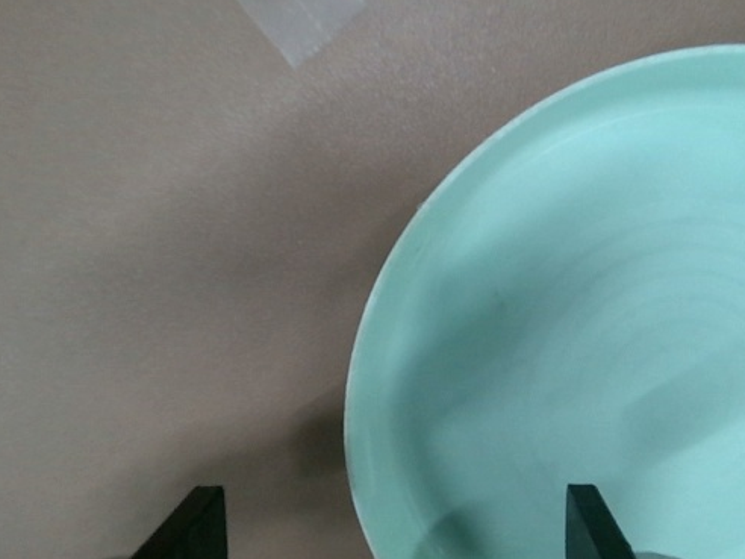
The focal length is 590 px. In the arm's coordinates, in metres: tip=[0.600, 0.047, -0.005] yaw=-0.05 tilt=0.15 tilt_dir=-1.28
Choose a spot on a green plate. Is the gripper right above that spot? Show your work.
Green plate: pixel (648, 302)
Where the gripper would land: (396, 499)
Gap right in the image: about 0.067 m
Gap up in the image: about 0.056 m
Image right, in the arm's axes = (cos(yaw), sin(yaw)) = (cos(-0.05), sin(-0.05)) = (0.999, -0.050)
Image up, in the arm's axes = (-sin(yaw), cos(yaw)) = (0.050, 0.999)
Move = gap right * image right + gap up * image up = 0.067 * (0.999, -0.050) + 0.056 * (0.050, 0.999) = (0.070, 0.053) m
New position = tip + move = (0.600, 0.047) + (0.070, 0.053) = (0.670, 0.100) m
Length of the move = sqrt(0.070^2 + 0.053^2) = 0.088 m
Lined up (within 0.02 m)? 0.088 >= 0.02, so no
